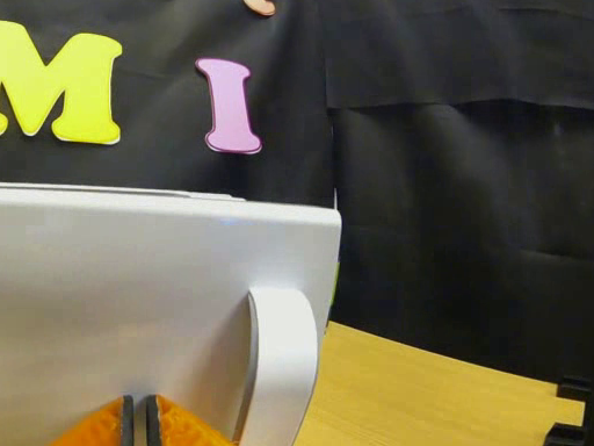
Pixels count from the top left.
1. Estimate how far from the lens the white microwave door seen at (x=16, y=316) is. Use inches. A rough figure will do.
4 in.
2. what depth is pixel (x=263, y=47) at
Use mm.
979 mm.
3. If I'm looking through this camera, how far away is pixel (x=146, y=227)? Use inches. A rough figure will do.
5 in.
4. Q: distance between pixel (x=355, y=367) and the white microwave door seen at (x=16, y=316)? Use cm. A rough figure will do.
49 cm.
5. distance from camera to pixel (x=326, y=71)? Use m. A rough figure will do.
1.19 m.
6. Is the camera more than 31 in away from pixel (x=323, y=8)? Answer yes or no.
Yes.
